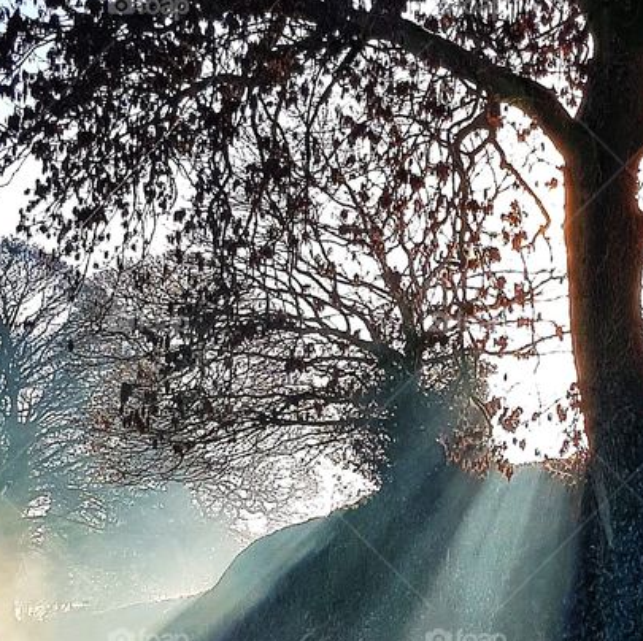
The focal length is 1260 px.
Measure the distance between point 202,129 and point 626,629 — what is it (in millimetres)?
6066

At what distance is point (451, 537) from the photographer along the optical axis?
1888 centimetres

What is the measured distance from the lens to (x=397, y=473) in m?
20.0

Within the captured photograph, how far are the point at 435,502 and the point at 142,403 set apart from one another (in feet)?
15.5

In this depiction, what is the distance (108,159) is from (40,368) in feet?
98.6

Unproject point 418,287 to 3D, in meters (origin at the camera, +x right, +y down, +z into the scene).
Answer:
(1.15, -0.39, 14.83)

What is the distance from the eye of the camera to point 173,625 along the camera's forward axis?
2747 centimetres

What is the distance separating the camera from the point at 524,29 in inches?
479

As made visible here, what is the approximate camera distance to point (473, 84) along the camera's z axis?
11770 mm

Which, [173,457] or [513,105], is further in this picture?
[173,457]

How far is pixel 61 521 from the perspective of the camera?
133 ft

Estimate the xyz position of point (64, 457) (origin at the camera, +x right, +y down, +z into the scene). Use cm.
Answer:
(-799, 428, 4052)

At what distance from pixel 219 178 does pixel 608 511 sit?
4935 mm

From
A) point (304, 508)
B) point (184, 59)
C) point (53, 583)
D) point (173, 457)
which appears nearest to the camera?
point (184, 59)

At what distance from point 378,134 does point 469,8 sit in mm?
1488

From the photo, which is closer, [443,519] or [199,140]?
[199,140]

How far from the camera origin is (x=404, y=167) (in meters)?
11.5

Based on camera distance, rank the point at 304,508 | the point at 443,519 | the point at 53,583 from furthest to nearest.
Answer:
1. the point at 53,583
2. the point at 304,508
3. the point at 443,519

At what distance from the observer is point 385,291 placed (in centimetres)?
1944

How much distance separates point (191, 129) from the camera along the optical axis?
1046 cm

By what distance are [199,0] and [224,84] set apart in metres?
0.74

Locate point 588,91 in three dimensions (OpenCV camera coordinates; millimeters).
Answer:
(2551, -2198, 11866)

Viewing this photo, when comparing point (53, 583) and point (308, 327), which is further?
point (53, 583)
